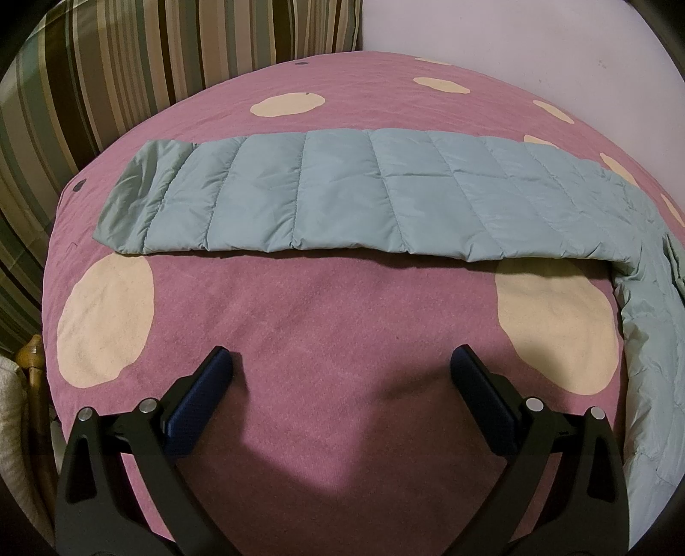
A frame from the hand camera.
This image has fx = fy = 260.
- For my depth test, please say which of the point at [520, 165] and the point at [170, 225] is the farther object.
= point at [520, 165]
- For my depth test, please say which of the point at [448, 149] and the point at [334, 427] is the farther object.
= point at [448, 149]
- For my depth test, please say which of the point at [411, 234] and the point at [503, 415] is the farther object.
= point at [411, 234]
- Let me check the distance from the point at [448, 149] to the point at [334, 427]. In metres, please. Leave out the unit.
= 0.204
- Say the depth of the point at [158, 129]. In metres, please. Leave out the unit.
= 0.310
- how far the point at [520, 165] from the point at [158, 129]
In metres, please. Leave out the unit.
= 0.503
